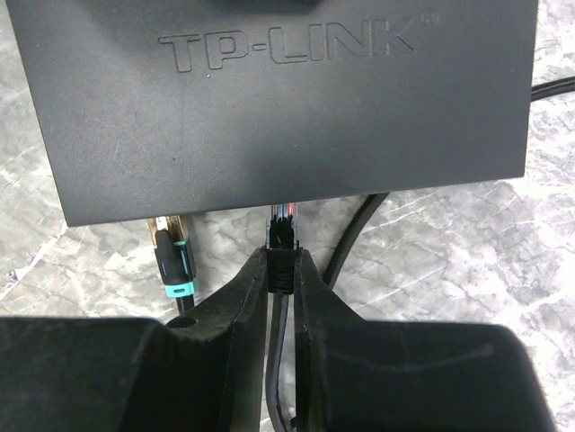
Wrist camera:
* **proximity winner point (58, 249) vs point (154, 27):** point (154, 27)
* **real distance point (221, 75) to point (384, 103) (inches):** 2.1
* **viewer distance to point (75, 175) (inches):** 4.4
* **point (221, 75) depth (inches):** 4.3
